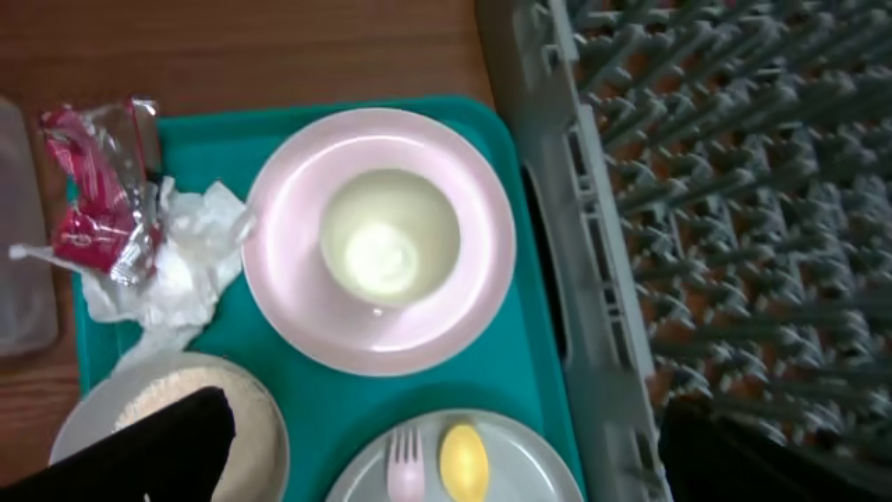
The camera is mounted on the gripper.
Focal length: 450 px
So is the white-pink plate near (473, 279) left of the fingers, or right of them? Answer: Right.
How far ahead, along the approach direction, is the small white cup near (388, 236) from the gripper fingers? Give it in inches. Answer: 9.0 in.
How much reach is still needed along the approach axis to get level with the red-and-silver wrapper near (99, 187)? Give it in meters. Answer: 0.174 m.
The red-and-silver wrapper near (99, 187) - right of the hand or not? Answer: No.
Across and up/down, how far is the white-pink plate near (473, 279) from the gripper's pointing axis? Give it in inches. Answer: Right by 0.7 in, down by 3.6 in.
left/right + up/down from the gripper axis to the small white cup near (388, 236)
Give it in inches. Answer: Left by 1.7 in, down by 2.4 in.
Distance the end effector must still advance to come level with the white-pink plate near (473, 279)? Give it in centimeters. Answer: 21.9 cm.
